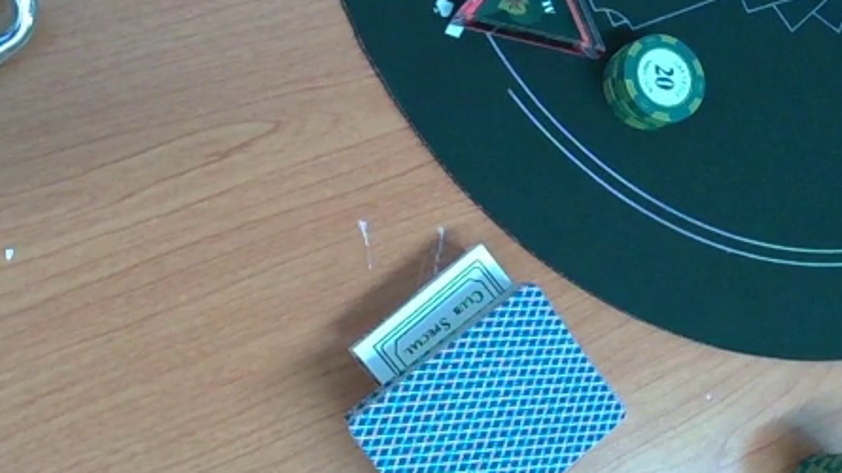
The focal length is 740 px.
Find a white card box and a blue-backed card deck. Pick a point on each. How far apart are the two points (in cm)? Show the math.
White card box: pixel (430, 316), depth: about 28.0 cm
Blue-backed card deck: pixel (487, 420), depth: about 26.2 cm
Difference in the image plane: about 4.1 cm
Depth difference = 28.0 - 26.2 = 1.8 cm
Distance = sqrt(difference in the image plane^2 + depth difference^2) = sqrt(4.1^2 + 1.8^2) = 4.5 cm
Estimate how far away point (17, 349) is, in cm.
26.0
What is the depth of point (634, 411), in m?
0.317
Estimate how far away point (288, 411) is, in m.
0.281
